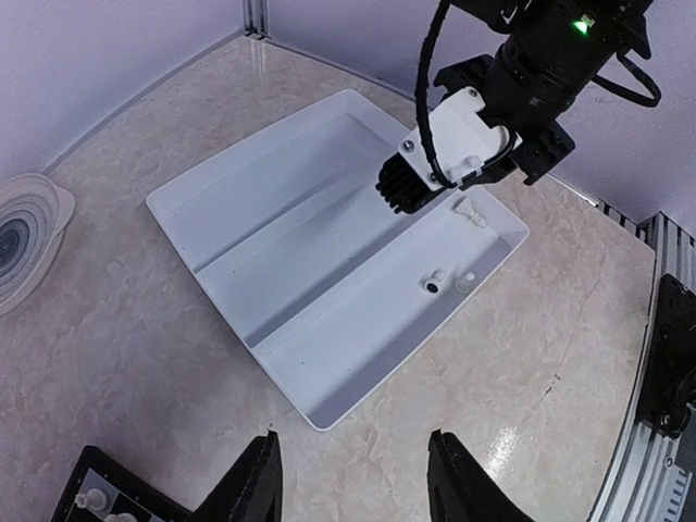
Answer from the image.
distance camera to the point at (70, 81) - 36.6 cm
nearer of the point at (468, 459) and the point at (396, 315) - The point at (468, 459)
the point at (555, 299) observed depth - 34.8 cm
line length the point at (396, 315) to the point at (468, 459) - 25.2 cm
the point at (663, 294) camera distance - 35.2 cm
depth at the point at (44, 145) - 38.2 cm
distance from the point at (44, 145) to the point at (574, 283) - 66.9 cm
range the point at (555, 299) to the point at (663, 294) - 17.0 cm
